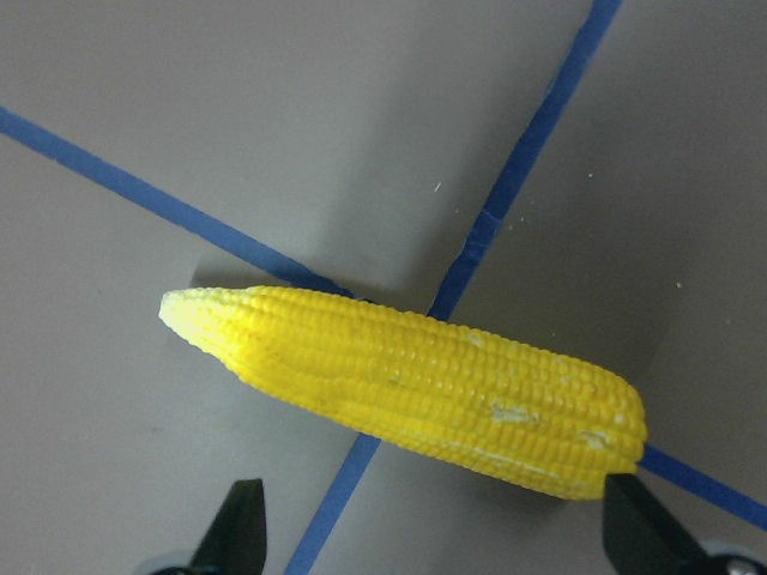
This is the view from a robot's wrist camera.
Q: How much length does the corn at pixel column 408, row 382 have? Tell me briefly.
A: Estimated 18.2 centimetres.
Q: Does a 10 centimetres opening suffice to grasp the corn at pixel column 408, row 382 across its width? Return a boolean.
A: True
